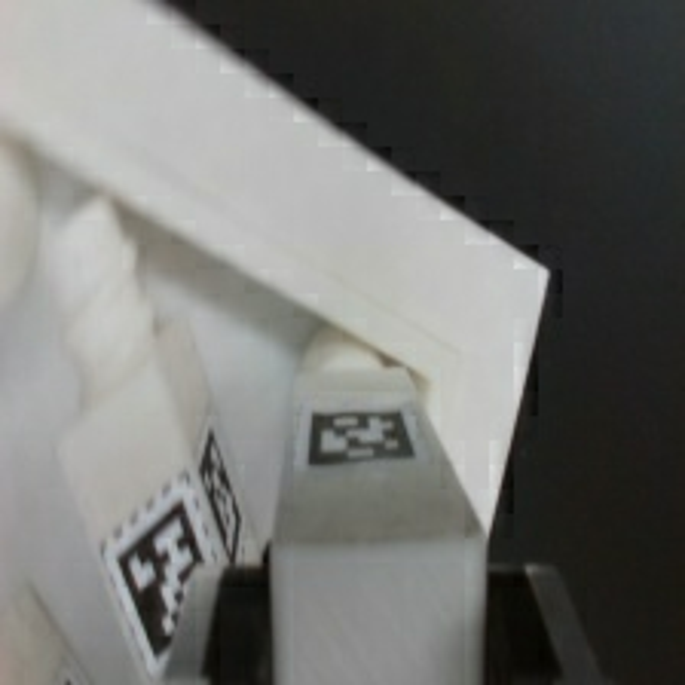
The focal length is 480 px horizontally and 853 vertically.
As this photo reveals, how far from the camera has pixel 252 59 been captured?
149 mm

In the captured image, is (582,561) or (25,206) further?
(582,561)

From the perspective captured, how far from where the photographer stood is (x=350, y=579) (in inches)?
2.63

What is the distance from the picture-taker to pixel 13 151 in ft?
0.448

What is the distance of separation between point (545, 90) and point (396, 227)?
66mm

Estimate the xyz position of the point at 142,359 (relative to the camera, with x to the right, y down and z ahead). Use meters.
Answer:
(-0.055, 0.003, 0.129)

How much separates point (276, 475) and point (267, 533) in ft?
0.041

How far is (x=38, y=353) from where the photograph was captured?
0.153m

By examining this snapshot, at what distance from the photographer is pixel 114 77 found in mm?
120

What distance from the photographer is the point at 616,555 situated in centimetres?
18.5

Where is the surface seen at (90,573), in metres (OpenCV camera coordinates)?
(-0.087, 0.045, 0.164)

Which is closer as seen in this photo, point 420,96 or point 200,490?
point 200,490

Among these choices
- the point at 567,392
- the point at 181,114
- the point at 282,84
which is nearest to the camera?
the point at 181,114

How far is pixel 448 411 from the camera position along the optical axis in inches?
5.52

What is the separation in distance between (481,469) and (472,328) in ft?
0.080

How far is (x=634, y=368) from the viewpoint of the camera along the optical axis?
0.576ft

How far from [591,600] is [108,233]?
0.183 meters

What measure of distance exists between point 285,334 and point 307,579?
3.77 inches

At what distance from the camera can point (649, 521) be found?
0.185 meters

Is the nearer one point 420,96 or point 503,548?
point 420,96

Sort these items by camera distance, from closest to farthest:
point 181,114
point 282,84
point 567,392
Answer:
point 181,114, point 282,84, point 567,392

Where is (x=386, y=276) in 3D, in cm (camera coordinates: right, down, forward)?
(1.1, -0.9, 13.3)

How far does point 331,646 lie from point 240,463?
102 mm
